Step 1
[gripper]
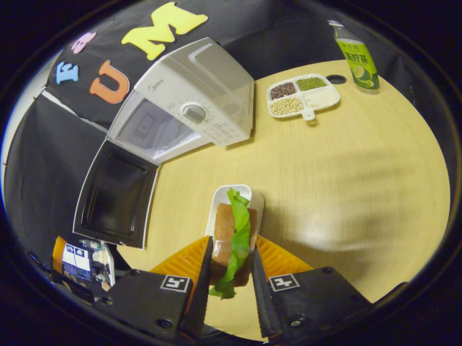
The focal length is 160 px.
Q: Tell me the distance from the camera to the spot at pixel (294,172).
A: 23.5 cm.
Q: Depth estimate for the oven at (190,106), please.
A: 23.6 cm.
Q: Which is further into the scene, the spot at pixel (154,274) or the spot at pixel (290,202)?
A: The spot at pixel (290,202).
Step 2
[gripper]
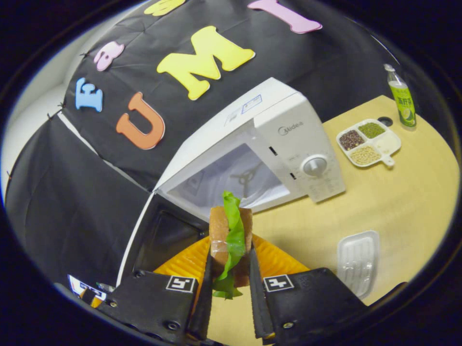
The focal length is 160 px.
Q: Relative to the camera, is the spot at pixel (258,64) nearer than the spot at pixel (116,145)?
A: Yep.
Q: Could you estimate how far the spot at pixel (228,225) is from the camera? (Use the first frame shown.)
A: 11.6 cm.
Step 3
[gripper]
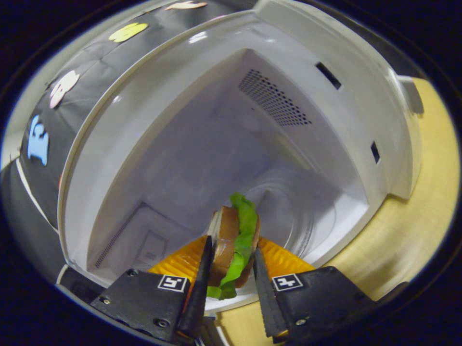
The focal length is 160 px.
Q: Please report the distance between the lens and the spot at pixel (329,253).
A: 12.5 cm.
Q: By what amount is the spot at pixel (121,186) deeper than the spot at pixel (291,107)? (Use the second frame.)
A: 45.6 cm.
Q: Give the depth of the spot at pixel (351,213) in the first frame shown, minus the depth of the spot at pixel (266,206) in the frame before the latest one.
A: -24.2 cm.
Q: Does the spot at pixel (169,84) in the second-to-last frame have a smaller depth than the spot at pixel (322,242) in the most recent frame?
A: Nope.
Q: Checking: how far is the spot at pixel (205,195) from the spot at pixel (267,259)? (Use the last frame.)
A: 29.4 cm.
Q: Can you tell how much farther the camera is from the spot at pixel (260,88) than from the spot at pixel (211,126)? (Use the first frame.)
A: 10.4 cm.
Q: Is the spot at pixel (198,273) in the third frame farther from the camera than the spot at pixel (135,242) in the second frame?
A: Nope.
